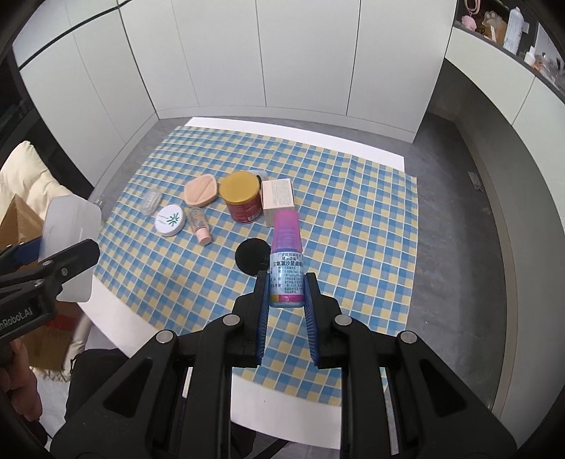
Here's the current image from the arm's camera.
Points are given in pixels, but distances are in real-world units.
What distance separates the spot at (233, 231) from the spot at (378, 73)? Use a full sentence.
distance from the spot at (233, 231) to the spot at (378, 73) is roughly 103.2 cm
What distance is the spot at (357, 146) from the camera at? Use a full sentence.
In this image, the depth of the spot at (357, 146) is roughly 42.0 cm.
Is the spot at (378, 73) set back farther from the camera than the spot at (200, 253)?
Yes.
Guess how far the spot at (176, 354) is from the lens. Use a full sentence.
The depth of the spot at (176, 354) is 6.1 cm.
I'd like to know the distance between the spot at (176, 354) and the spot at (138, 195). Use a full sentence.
In the real scene, the spot at (176, 354) and the spot at (138, 195) are separated by 42.7 cm, point to point.
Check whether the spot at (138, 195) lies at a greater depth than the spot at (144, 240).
Yes.
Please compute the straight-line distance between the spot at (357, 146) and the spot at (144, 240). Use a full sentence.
The real-world distance between the spot at (357, 146) and the spot at (144, 240) is approximately 45.5 cm.
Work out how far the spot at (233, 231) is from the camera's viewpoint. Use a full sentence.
The spot at (233, 231) appears at a camera distance of 33.1 cm.
